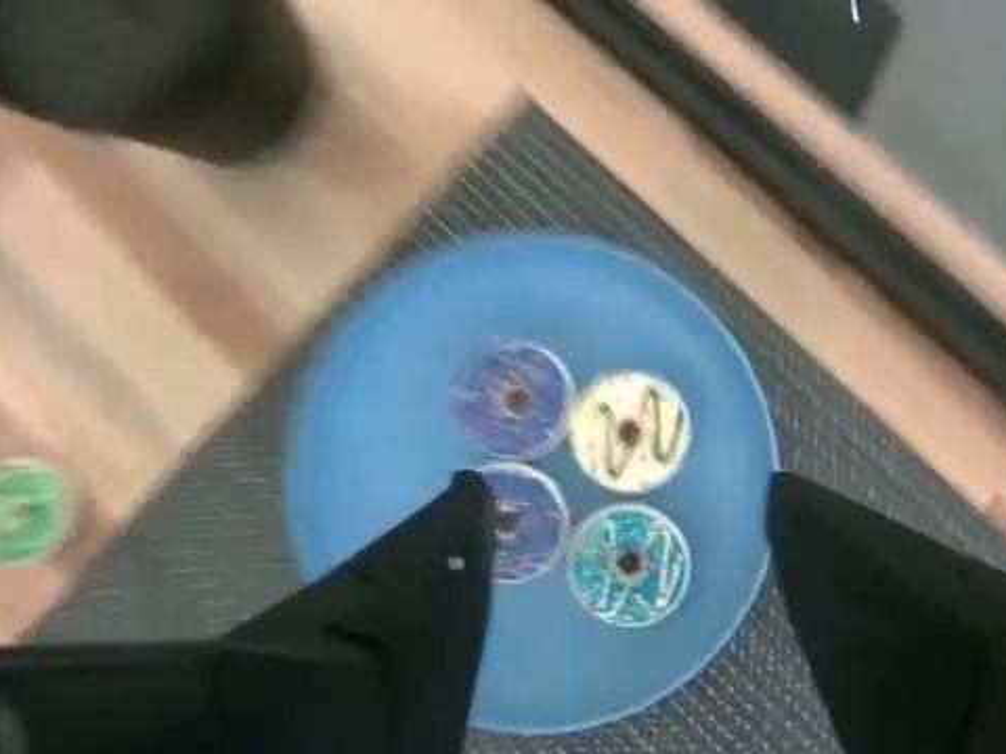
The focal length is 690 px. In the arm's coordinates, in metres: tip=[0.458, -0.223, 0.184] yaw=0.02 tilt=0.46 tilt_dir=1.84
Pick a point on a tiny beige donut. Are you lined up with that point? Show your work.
Tiny beige donut: at (629, 419)
Going straight down, the gripper lands at: (643, 465)
Offset right in the image ≈ -0.006 m
Offset up in the image ≈ 0.018 m
Image right, in the arm's axes = (cos(yaw), sin(yaw)) = (cos(0.02), sin(0.02)) = (1.000, 0.020)
Image up, in the arm's axes = (-sin(yaw), cos(yaw)) = (-0.020, 1.000)
Move = offset right · image right + offset up · image up = -0.006 · (1.000, 0.020) + 0.018 · (-0.020, 1.000) = (-0.006, 0.018) m
New position = tip + move = (0.458, -0.223) + (-0.006, 0.018) = (0.452, -0.205) m
Length of the move = √((-0.006)² + 0.018²) = 0.019 m
Lined up (within 0.02 m)? 0.019 < 0.02, so yes
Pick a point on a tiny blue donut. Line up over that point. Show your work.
Tiny blue donut: at (629, 562)
Going straight down, the gripper lands at: (643, 465)
Offset right in the image ≈ -0.006 m
Offset up in the image ≈ -0.039 m
Image right, in the arm's axes = (cos(yaw), sin(yaw)) = (cos(0.02), sin(0.02)) = (1.000, 0.020)
Image up, in the arm's axes = (-sin(yaw), cos(yaw)) = (-0.020, 1.000)
Move = offset right · image right + offset up · image up = -0.006 · (1.000, 0.020) + (-0.039) · (-0.020, 1.000) = (-0.005, -0.039) m
New position = tip + move = (0.458, -0.223) + (-0.005, -0.039) = (0.453, -0.262) m
Length of the move = √((-0.005)² + (-0.039)²) = 0.039 m
Lined up already (within 0.02 m)? 0.039 ≥ 0.02, so no
